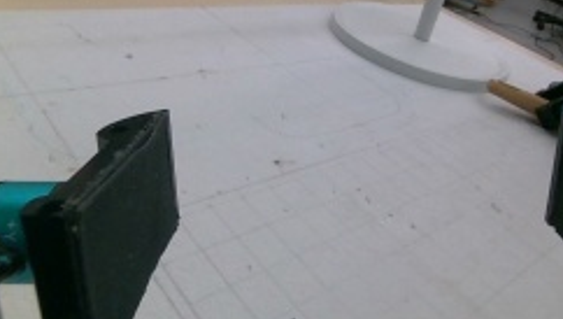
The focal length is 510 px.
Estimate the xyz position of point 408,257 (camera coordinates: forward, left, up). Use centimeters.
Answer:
(27.1, -6.8, -5.2)

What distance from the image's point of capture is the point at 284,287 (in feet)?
0.777

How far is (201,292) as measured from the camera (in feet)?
0.739

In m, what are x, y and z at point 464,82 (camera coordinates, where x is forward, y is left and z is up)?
(0.480, -0.179, 0.075)

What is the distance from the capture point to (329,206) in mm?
292

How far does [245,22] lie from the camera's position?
0.506m

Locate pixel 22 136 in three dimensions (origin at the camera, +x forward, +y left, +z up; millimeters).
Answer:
(284, 141, 13)

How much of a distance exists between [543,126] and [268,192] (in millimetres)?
303

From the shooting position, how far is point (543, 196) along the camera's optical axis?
1.153 ft

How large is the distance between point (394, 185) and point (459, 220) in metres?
0.045

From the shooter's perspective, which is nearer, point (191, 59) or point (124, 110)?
point (124, 110)

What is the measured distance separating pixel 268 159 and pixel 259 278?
9.5cm

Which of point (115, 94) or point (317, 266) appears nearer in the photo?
point (317, 266)

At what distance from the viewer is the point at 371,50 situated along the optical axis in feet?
1.606

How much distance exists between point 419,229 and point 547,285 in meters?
0.075

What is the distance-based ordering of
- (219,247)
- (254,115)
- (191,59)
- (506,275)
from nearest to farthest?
(219,247)
(506,275)
(254,115)
(191,59)

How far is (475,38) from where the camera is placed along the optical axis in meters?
0.670

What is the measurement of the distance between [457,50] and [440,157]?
0.239m

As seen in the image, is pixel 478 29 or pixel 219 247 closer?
pixel 219 247

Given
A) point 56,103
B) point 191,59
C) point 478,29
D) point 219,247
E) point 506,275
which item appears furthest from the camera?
point 478,29

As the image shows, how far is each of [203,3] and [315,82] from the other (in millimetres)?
177

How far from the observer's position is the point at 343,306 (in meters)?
0.235

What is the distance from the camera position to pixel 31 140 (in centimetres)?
28.3
